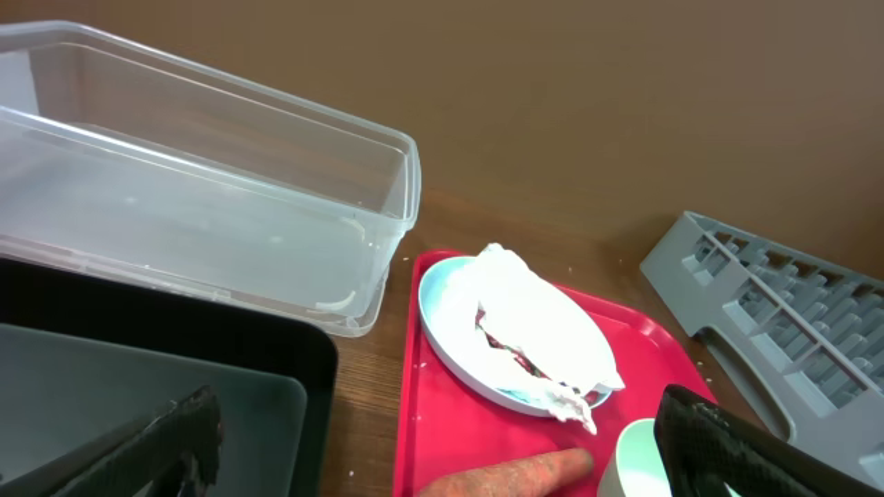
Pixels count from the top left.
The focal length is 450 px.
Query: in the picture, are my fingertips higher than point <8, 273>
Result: No
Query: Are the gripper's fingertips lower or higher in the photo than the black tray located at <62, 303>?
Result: Lower
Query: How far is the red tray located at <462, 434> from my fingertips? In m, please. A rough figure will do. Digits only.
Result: 0.22
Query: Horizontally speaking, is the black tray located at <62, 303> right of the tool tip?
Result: No
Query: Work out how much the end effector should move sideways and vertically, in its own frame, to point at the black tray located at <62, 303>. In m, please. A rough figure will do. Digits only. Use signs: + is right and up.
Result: -0.21, -0.06
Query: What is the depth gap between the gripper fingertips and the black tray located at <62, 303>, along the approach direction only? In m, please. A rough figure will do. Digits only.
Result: 0.14
